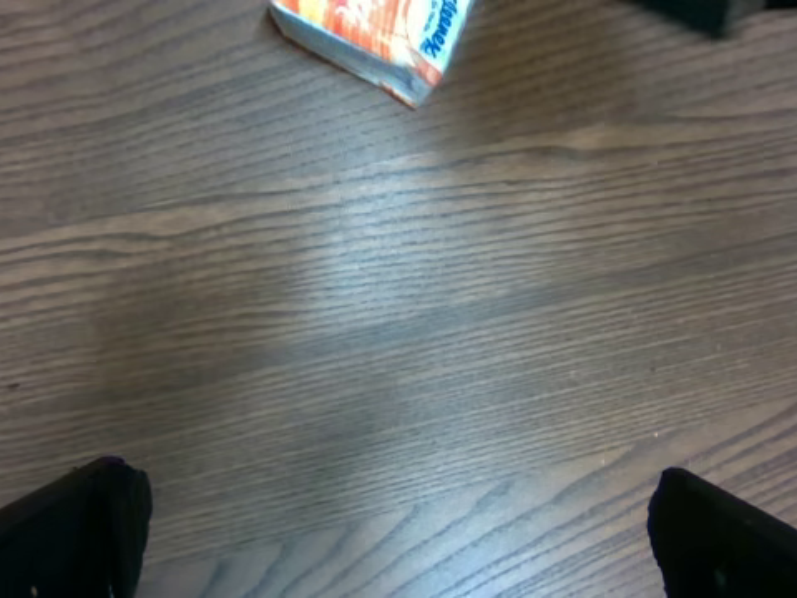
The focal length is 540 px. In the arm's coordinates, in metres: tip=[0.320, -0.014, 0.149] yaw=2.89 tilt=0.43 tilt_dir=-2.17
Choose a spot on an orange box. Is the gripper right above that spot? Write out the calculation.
Orange box: pixel (389, 39)
Going straight down, the gripper lands at: (338, 356)
Gap right in the image: about 0.018 m
Gap up in the image: about 0.133 m
Image right, in the arm's axes = (cos(yaw), sin(yaw)) = (cos(2.89), sin(2.89)) = (-0.969, 0.249)
Image up, in the arm's axes = (-sin(yaw), cos(yaw)) = (-0.249, -0.969)
Move = gap right * image right + gap up * image up = 0.018 * (-0.969, 0.249) + 0.133 * (-0.249, -0.969) = (-0.051, -0.124) m
Target = tip + move = (0.320, -0.014) + (-0.051, -0.124) = (0.269, -0.138) m
Distance to move = sqrt((-0.051)^2 + (-0.124)^2) = 0.134 m
Lined up (within 0.02 m)? 0.134 >= 0.02, so no
